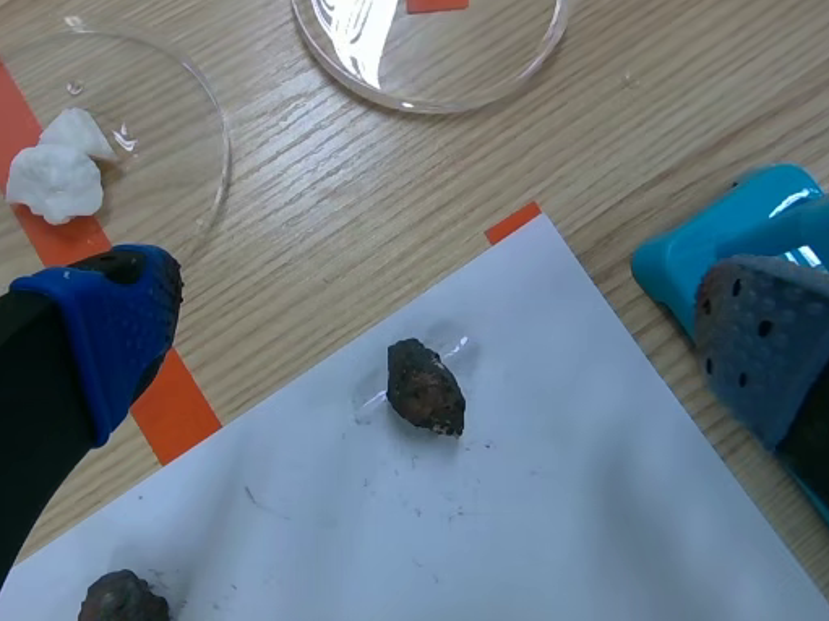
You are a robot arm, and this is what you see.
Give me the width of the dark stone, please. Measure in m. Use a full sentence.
The true width of the dark stone is 0.019 m.

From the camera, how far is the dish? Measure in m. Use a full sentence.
The estimated depth of the dish from the camera is 0.202 m.

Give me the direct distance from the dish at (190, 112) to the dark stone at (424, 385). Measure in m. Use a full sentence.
Taking depth into account, the dish and the dark stone are 0.113 m apart.

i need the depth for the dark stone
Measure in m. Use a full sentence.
The picture puts the dark stone at a depth of 0.168 m.

